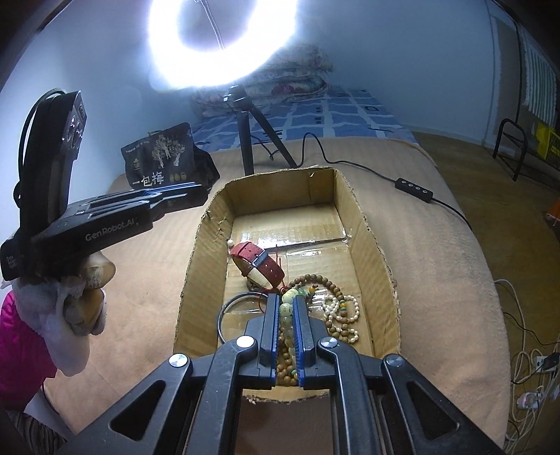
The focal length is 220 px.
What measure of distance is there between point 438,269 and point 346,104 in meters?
0.896

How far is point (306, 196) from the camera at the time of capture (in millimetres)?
312

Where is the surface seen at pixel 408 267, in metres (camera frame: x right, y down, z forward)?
(0.153, 0.029, 0.227)

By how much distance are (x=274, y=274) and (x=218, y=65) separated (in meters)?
0.327

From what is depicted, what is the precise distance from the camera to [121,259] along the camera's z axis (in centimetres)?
32.9

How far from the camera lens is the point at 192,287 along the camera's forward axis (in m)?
0.194

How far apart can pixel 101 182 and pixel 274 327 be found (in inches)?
32.87

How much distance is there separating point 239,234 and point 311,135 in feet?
1.378

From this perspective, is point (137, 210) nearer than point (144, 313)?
Yes

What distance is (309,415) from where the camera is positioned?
0.478 feet

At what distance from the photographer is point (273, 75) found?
2.706 feet

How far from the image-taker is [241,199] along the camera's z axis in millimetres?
312

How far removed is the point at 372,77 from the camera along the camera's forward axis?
107.5 centimetres

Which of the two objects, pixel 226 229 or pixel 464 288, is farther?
pixel 226 229

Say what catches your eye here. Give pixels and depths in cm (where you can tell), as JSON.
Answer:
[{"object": "open cardboard box", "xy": [364, 245], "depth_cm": 20.8}, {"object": "pale bead strand", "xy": [286, 309]}, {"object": "heaped bracelets", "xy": [335, 308]}]

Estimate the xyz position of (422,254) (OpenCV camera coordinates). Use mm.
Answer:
(181, 14, 234)

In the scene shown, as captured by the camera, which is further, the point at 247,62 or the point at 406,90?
the point at 406,90

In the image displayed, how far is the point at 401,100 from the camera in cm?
114.6
